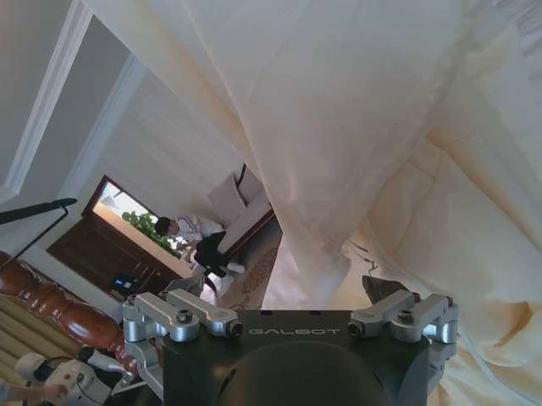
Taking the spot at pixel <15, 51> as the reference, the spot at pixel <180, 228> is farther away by 1.31 m.
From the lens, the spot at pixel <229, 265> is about 3.83 m away.
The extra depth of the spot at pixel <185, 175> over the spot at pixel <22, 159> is 0.95 m.
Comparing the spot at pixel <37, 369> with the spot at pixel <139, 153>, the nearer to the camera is the spot at pixel <37, 369>.
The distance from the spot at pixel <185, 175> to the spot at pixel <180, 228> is 0.92 m.
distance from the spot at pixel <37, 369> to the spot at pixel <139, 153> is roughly 2.76 m
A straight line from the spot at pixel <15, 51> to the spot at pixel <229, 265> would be 2.70 m long.
